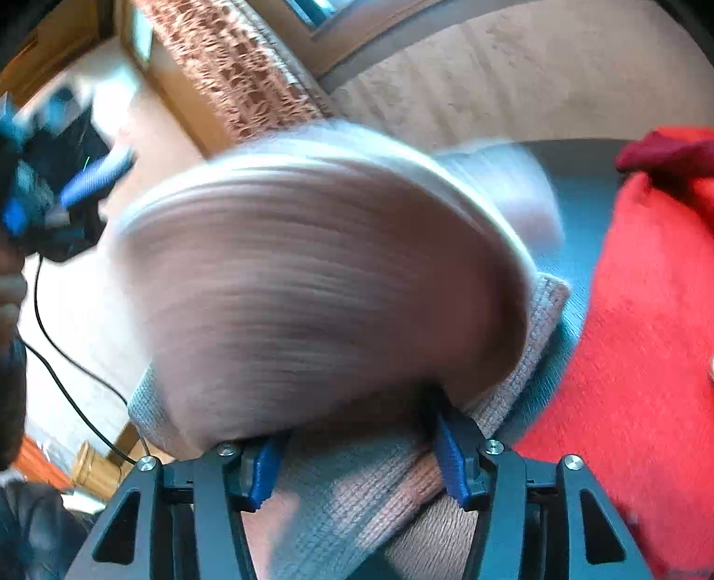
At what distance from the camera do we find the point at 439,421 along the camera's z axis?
0.279 ft

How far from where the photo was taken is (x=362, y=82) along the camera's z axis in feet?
1.999

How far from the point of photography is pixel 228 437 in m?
0.078

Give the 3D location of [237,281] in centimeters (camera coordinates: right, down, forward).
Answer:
(-3.1, -0.2, 6.9)

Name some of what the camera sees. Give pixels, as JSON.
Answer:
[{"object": "black cable", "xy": [83, 369]}]

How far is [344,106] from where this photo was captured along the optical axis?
0.705m

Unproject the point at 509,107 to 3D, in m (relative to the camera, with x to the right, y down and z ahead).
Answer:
(0.303, -0.373, 0.425)

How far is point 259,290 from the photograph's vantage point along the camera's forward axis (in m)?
0.070

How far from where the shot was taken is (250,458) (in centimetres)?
7.1

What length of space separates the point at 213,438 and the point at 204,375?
0.024 m

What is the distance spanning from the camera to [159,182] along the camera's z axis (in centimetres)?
159.0

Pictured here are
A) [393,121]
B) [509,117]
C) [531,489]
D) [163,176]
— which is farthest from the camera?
[163,176]

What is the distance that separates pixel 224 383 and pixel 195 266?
0.036m

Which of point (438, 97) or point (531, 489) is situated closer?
point (531, 489)

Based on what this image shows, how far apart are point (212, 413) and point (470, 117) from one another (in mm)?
668

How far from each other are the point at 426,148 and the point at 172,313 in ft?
2.358

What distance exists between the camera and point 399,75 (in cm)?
53.3

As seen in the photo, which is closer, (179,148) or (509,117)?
(509,117)
